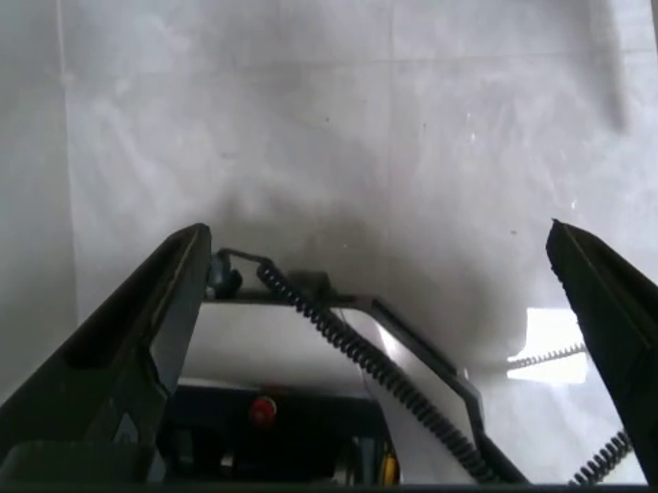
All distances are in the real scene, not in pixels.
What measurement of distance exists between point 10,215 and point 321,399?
582 mm

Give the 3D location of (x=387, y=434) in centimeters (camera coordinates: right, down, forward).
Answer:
(6.1, 19.6, 46.1)

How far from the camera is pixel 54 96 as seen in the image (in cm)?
79.0

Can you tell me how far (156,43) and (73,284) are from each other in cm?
45.6

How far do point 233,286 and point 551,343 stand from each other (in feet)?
1.533

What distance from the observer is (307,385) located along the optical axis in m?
0.488

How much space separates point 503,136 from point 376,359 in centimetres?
39.5

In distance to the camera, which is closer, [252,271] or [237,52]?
[252,271]

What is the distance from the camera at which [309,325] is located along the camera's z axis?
0.471m

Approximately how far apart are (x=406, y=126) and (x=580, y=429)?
1.734 feet

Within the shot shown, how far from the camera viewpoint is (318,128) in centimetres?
71.1

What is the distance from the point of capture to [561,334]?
0.642 meters

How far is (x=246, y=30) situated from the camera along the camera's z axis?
732 mm

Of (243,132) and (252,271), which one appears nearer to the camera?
(252,271)

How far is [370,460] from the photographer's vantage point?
0.460 meters

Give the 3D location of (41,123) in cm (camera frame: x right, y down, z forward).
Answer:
(-48.1, -20.6, 76.7)

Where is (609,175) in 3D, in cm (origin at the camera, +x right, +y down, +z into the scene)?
(39.5, -9.9, 60.8)

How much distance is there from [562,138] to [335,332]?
43.9cm

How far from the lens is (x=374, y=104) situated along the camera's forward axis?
0.688 meters

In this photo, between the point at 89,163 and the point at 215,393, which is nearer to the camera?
the point at 215,393

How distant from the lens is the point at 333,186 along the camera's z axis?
70.9cm
